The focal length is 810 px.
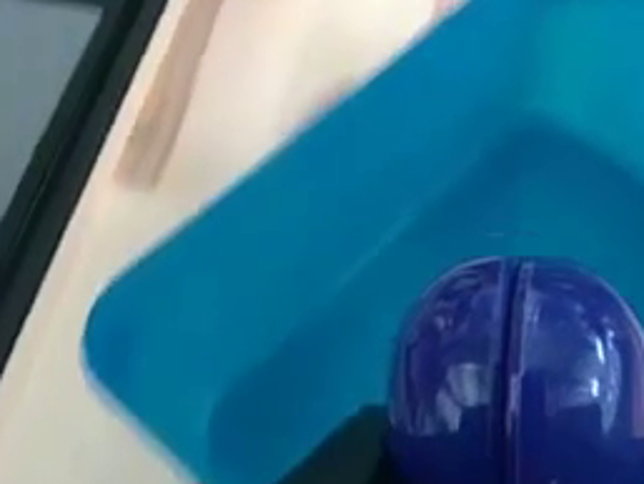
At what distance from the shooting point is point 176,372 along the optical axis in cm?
21.4

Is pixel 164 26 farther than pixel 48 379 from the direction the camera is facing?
Yes

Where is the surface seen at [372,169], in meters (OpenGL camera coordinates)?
(0.015, 0.020, -0.235)

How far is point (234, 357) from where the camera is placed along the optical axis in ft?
0.774

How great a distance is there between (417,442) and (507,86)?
208 mm

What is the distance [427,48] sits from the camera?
0.223m

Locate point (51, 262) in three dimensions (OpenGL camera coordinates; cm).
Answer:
(-8.2, -0.7, -27.1)

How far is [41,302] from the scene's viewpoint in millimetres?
262

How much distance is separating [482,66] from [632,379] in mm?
186

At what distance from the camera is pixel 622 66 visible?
0.832 feet

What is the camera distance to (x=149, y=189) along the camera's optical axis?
0.282m

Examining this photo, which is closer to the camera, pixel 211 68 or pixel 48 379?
pixel 48 379

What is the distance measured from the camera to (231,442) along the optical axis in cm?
23.6

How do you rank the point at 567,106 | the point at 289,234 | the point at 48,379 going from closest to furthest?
the point at 289,234
the point at 48,379
the point at 567,106

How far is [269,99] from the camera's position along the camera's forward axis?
299 mm

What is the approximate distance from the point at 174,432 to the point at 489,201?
125 mm

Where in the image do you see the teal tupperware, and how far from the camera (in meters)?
(334, 282), 0.254 meters

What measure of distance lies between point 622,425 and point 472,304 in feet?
0.062

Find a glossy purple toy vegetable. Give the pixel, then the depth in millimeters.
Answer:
[524, 445], 74 millimeters
